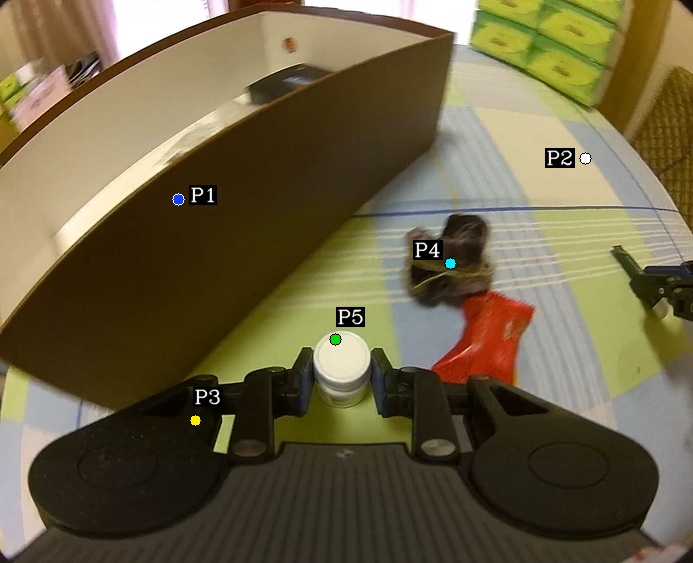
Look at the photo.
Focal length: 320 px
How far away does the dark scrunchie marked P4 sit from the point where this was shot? 174 millimetres.
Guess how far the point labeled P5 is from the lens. 133 millimetres.
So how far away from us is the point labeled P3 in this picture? 68 millimetres.
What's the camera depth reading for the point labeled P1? 105 millimetres.
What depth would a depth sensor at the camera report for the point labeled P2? 296 millimetres.
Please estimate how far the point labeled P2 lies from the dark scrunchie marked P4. 301 millimetres.
